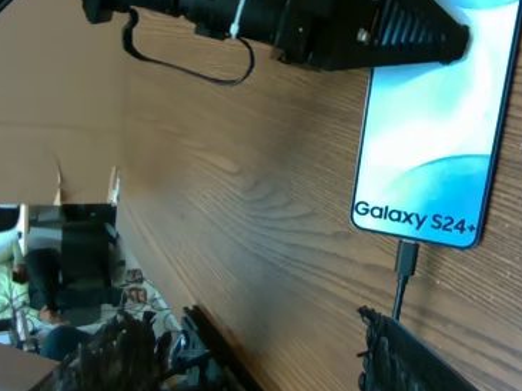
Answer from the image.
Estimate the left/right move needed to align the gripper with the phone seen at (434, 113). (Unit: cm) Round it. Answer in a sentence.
To line the gripper up with the phone seen at (434, 113), it needs to move 10 cm to the right.

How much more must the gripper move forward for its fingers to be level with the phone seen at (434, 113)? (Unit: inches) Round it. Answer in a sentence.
Projected onto the approach axis, the distance from the fingertips to the phone seen at (434, 113) comes to 8 in.

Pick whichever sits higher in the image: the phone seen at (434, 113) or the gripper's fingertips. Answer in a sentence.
The phone seen at (434, 113) is higher in the image.

